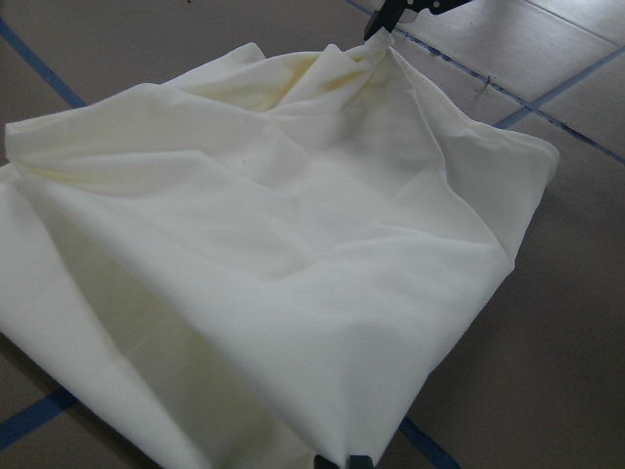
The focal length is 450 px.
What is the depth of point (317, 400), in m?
0.162
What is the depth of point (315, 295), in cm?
20.3
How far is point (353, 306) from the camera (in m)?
0.198
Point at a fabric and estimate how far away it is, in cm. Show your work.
Pixel: (252, 243)
Opposite edges: (77, 109), (438, 362)
Size in pixels = √((438 − 77)² + (362 − 109)²) = 441 px
True size ≈ 22.7 cm
Distance from the camera = focal length × true size ÷ size in pixels = 450 × 22.7 ÷ 441 = 23.2 cm
